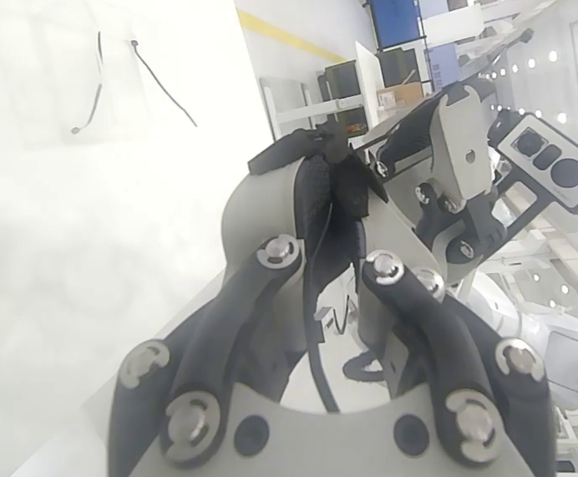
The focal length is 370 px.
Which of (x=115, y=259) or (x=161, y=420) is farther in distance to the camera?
(x=115, y=259)

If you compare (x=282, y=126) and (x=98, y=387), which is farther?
(x=282, y=126)

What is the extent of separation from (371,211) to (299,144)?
0.035m

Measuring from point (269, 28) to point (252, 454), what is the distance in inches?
103.62

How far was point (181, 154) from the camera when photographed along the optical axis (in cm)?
39.0

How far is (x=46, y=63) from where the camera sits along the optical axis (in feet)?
0.883

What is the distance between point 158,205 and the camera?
14.05 inches

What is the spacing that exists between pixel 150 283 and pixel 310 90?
280.9 centimetres

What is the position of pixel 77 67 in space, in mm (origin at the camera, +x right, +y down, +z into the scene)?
(-158, -133, 289)

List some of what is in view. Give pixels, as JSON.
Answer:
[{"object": "clear plastic sleeve", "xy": [85, 73]}, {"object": "black zip tie strand", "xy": [161, 86]}]

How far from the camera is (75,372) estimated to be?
0.929ft

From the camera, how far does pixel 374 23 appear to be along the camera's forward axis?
17.399ft

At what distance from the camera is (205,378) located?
0.248 ft

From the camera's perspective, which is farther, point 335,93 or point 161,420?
point 335,93

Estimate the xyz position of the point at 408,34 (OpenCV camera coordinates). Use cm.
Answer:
(189.9, -325.1, 522.2)

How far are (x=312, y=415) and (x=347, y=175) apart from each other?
0.249 feet

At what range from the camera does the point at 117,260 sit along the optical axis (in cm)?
31.5

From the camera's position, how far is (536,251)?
5.580m
